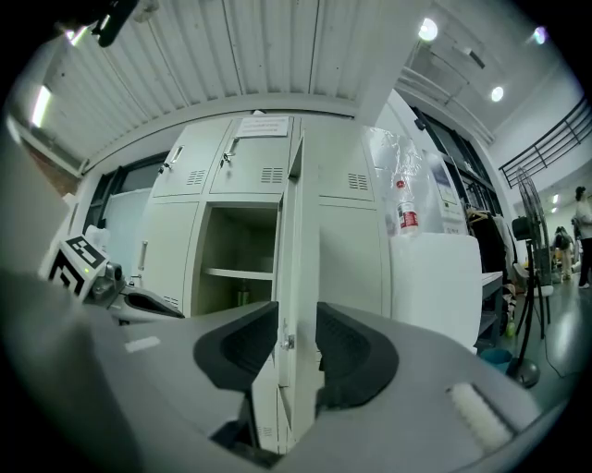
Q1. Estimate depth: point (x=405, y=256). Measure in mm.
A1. The depth is 358 mm.

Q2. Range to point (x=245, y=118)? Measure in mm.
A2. 519 mm.

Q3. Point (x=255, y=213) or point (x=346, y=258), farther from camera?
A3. Point (x=255, y=213).

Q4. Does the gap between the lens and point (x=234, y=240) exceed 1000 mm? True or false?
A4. False.

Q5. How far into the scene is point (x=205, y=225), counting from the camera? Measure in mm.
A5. 407 mm or so.

